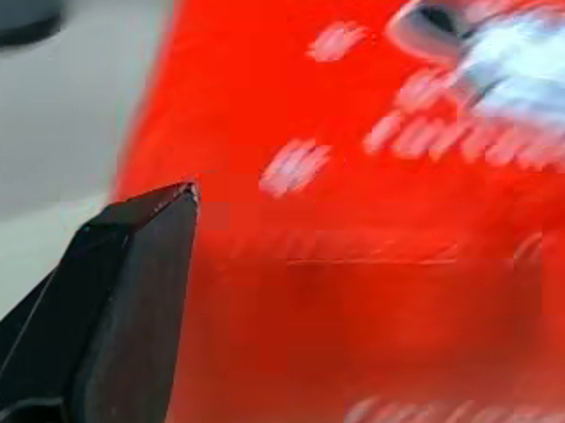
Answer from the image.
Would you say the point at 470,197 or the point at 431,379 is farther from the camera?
the point at 431,379
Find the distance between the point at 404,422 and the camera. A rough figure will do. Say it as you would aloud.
one hundred eighty-one millimetres
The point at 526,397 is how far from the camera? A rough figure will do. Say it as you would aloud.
one hundred sixty-seven millimetres
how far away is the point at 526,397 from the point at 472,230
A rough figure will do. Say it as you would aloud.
fifty-seven millimetres
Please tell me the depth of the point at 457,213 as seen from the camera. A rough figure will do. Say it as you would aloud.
one hundred thirty-nine millimetres
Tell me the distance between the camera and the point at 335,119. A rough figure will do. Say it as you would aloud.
one hundred sixty-one millimetres
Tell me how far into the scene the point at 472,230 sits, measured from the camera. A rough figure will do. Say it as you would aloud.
one hundred thirty-five millimetres
